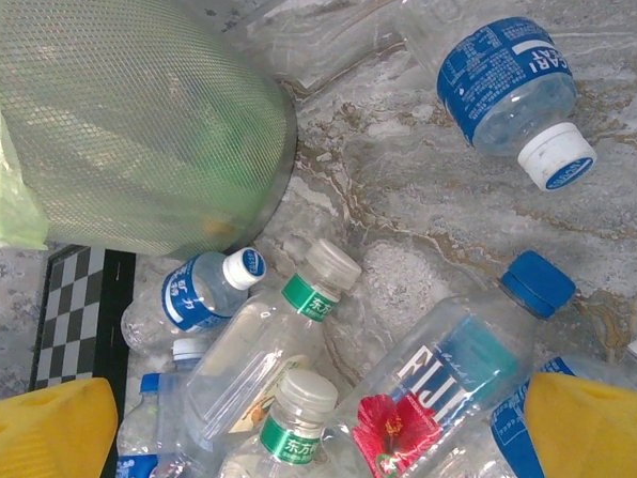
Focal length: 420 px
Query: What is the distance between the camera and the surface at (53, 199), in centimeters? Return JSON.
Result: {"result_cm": 25.2}
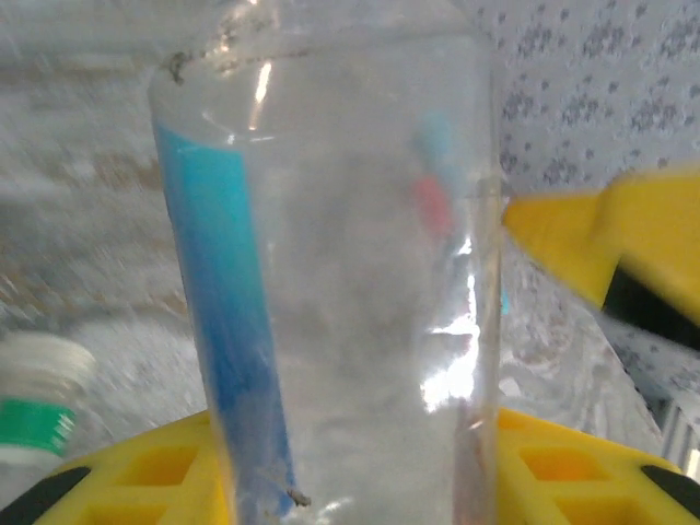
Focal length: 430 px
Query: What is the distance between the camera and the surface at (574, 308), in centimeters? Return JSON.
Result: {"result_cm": 55.6}
